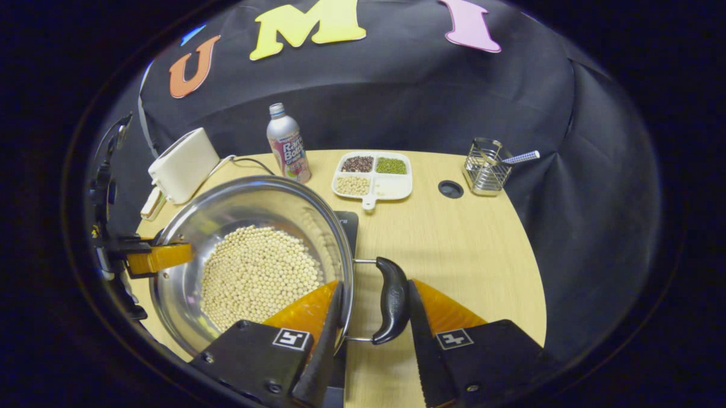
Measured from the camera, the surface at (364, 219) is 31.6 cm away.
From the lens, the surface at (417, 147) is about 56.3 cm away.
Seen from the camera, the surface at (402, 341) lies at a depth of 17.1 cm.
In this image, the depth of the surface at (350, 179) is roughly 38.4 cm.
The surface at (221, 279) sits 18.9 cm from the camera.
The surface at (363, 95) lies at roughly 44.7 cm from the camera.
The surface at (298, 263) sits 20.4 cm from the camera.
